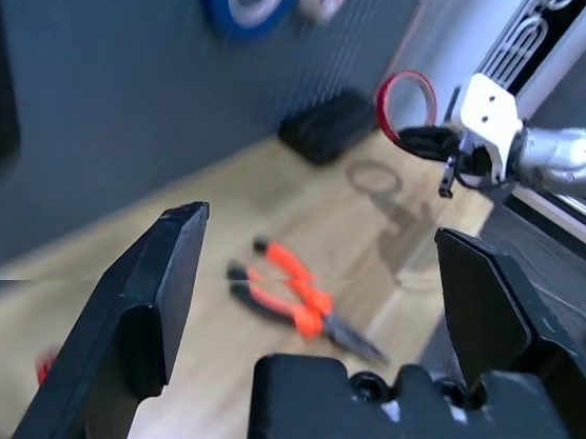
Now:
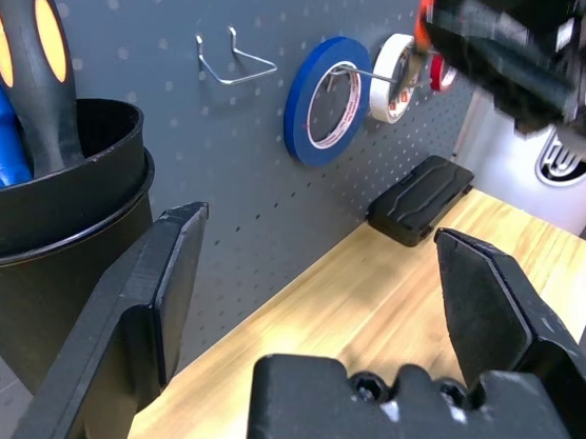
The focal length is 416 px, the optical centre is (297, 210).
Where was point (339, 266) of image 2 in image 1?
[242, 177]
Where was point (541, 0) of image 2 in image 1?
out of view
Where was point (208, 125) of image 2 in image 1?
out of view
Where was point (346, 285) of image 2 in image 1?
[246, 195]
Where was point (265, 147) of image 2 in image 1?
out of view
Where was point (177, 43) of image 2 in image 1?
out of view
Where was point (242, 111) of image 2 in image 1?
out of view
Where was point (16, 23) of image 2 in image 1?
out of view
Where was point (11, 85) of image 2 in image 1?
out of view
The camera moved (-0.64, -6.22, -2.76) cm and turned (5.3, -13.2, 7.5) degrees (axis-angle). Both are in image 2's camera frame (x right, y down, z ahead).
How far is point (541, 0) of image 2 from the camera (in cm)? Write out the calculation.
Same point in image 1: out of view, so can't triangulate
Estimated depth ≈ 20.1 cm
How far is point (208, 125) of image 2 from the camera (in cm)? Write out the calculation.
Same point in image 1: out of view, so can't triangulate
Estimated depth ≈ 28.2 cm
